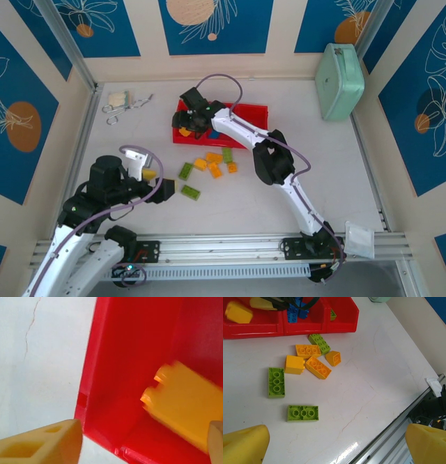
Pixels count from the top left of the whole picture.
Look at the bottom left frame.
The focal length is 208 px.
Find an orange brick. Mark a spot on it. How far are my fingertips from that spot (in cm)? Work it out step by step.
Where the fingertips would meet: pixel (146, 430), depth ≈ 9.4 cm
Orange brick: pixel (189, 409), depth ≈ 11.5 cm
Forward = object depth - fingertip depth = 11.5 - 9.4 = 2.1 cm
Right of the fingertips ≈ 2.4 cm
Down from the fingertips ≈ -0.4 cm
Distance = sqrt(forward^2 + right^2 + down^2) = sqrt(2.1^2 + 2.4^2 + (-0.4)^2) = 3.2 cm
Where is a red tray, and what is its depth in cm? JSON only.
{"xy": [133, 324], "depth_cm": 11.6}
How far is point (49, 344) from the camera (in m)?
0.241
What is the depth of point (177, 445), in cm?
13.4
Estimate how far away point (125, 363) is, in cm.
12.0
